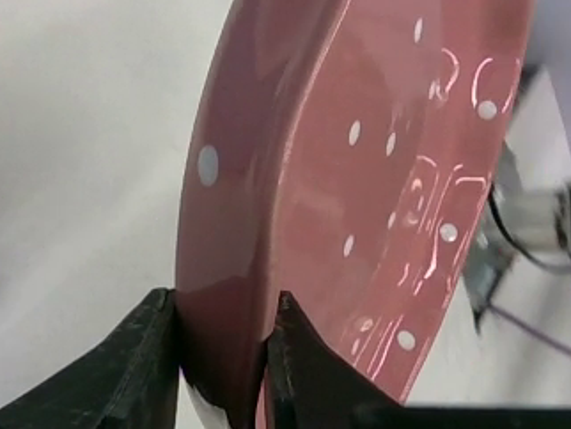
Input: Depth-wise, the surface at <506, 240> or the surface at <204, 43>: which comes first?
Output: The surface at <204, 43>.
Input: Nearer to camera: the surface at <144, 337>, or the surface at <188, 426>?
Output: The surface at <144, 337>.
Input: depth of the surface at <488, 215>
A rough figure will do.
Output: 70 centimetres.
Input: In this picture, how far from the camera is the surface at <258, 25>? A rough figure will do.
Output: 12 centimetres.
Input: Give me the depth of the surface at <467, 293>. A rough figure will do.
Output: 71 centimetres.
